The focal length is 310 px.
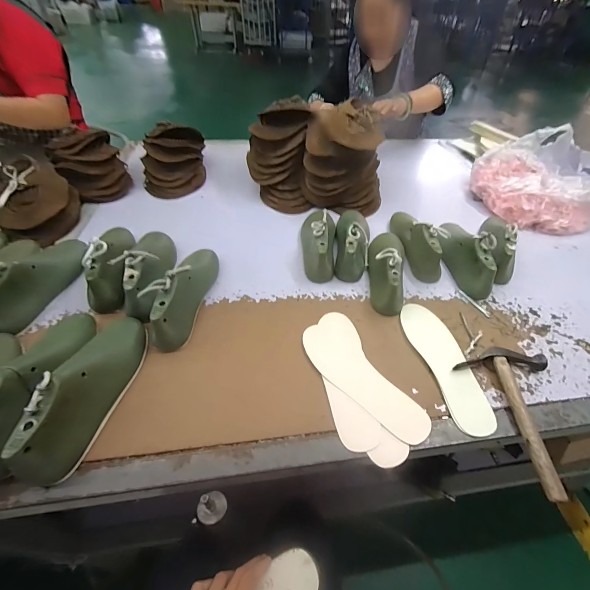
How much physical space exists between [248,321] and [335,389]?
0.230 meters

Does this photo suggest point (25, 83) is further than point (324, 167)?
Yes

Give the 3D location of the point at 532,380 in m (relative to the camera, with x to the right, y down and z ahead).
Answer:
(0.406, 0.146, 0.489)

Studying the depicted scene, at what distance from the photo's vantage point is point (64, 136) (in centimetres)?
85.0

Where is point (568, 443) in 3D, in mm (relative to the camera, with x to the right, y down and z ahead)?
(660, 357, 677)

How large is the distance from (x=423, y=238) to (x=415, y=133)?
3.098ft

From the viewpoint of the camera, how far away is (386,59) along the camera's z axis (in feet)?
3.875

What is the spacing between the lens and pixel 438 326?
568 mm

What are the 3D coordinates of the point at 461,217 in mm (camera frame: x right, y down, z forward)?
(474, -219, 844)

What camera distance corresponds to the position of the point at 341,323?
58.5 cm

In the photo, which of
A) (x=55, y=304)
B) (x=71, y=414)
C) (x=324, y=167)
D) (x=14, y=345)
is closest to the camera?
(x=71, y=414)

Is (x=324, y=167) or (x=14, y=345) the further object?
(x=324, y=167)

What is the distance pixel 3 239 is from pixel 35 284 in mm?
244

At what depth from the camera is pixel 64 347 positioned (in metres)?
0.517

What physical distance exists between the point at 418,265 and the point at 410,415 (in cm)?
35.3

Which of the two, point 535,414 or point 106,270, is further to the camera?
point 106,270

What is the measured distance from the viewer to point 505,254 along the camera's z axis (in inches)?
24.81

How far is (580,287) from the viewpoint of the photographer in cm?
65.0

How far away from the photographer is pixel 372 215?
2.832 ft

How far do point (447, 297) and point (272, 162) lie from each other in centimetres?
57.2

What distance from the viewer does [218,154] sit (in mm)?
1018

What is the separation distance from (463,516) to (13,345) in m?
1.236

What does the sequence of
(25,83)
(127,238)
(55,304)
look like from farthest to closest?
1. (25,83)
2. (127,238)
3. (55,304)
